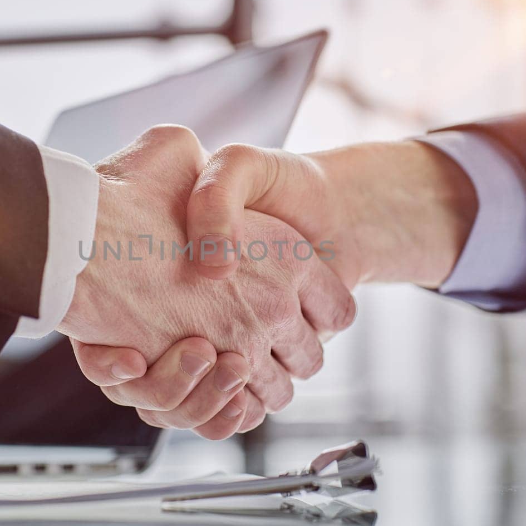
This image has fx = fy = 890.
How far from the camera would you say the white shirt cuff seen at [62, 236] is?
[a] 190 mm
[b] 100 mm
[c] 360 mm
c
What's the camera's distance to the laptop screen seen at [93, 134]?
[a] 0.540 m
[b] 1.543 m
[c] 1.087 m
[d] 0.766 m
a
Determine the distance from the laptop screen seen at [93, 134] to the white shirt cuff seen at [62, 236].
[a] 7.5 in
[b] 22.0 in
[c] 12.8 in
a
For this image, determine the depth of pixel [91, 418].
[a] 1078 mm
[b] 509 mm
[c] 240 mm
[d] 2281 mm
b
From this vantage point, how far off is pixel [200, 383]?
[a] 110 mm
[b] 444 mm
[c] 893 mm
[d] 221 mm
b
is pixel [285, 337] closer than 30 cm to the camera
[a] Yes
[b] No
b
